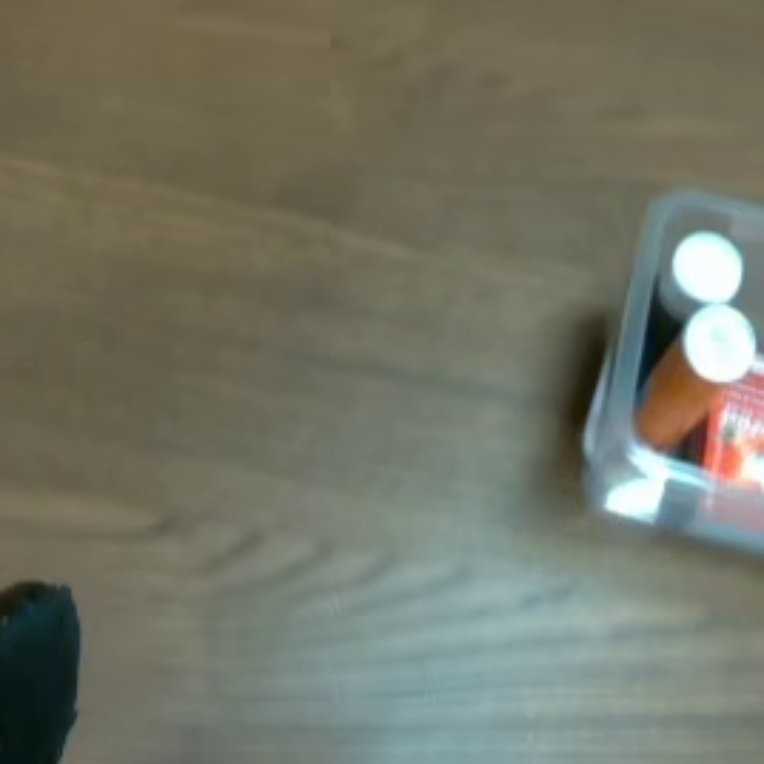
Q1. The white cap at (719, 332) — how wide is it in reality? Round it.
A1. A grasp on the white cap at (719, 332) requires a jaw opening of about 3 cm.

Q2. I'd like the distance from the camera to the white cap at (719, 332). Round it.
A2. The camera sees the white cap at (719, 332) at a depth of 36 cm.

